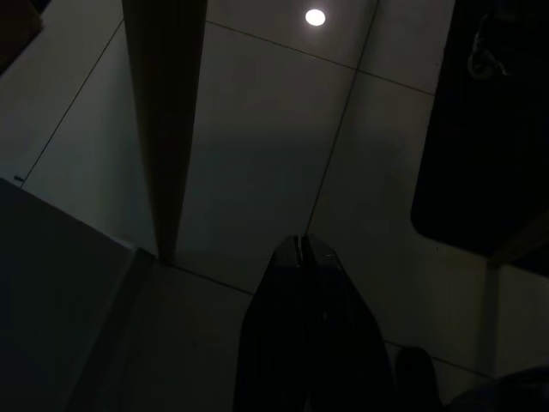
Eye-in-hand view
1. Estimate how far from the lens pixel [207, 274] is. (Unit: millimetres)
630 millimetres
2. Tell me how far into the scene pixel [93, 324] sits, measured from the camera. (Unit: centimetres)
49.6 centimetres
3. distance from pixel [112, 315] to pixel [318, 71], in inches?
26.3 inches
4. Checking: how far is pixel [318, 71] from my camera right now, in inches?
32.0 inches
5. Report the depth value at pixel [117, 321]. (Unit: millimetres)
554 millimetres
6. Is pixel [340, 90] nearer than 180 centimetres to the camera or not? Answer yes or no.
Yes
